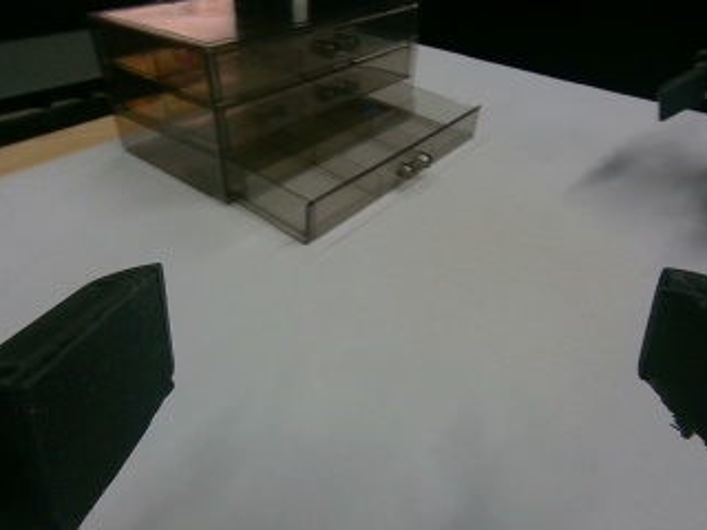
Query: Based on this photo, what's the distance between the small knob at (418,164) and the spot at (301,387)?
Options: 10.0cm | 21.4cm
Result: 21.4cm
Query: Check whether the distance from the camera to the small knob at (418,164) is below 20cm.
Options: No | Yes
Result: No
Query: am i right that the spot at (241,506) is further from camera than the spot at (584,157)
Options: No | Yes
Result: No
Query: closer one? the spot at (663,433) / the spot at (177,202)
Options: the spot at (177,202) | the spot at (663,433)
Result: the spot at (663,433)
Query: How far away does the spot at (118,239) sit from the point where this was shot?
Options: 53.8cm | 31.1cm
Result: 31.1cm
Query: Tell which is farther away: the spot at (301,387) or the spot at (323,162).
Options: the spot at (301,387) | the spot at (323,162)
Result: the spot at (323,162)
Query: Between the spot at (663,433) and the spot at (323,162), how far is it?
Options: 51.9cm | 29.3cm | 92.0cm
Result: 29.3cm
